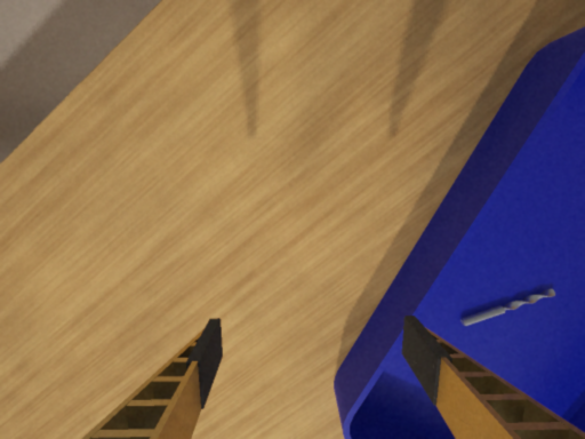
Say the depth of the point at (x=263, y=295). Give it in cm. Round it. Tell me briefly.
19 centimetres.
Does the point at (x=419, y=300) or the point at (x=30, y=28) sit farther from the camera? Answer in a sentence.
The point at (x=30, y=28), it's more distant.
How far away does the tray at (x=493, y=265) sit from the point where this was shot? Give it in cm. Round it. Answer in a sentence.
I'd estimate 18 centimetres.
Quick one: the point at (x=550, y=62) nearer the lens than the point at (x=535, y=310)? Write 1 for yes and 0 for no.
1
